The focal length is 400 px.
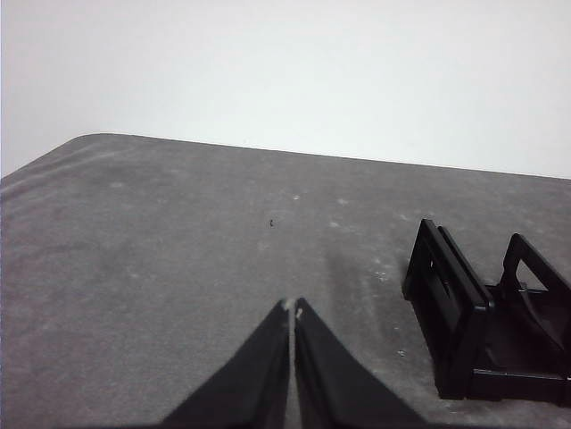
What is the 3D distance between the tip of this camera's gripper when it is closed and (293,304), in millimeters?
232

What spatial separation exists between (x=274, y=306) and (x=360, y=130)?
0.436m

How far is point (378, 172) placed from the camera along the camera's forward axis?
0.679 meters

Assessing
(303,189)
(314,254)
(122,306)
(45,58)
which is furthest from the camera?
(45,58)

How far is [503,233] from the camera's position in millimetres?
516

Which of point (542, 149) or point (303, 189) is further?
point (542, 149)

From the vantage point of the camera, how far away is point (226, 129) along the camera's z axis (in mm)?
703

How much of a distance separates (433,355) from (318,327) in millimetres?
244

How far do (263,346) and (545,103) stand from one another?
0.739 meters

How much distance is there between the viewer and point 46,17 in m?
0.632

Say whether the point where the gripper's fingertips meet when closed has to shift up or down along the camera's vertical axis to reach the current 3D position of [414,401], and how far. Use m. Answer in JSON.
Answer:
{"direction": "down", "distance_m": 0.095}

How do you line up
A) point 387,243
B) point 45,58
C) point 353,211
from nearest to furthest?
point 387,243 < point 353,211 < point 45,58

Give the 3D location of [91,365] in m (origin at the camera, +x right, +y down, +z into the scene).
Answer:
(-0.135, 0.102, 0.274)

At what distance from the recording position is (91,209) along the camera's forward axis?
47.1cm

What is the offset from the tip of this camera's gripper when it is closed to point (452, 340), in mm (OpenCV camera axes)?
(105, 53, 146)

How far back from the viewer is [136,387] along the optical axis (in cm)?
26.2

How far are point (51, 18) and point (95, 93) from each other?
124 mm

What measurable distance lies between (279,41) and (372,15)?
0.145 meters

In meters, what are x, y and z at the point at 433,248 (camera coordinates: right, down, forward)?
(0.111, 0.026, 0.321)

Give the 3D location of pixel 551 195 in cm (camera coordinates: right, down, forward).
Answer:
(41.5, -3.1, 65.1)

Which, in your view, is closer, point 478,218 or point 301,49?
point 478,218

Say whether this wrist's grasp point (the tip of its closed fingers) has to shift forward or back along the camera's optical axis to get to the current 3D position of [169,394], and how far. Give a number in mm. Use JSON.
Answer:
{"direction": "forward", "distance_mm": 137}

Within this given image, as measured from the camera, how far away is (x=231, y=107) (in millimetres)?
686

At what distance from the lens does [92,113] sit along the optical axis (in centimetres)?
70.0

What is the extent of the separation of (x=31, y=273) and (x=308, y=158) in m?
0.459

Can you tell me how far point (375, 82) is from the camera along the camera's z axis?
659mm

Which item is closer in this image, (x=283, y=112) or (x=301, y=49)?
(x=301, y=49)
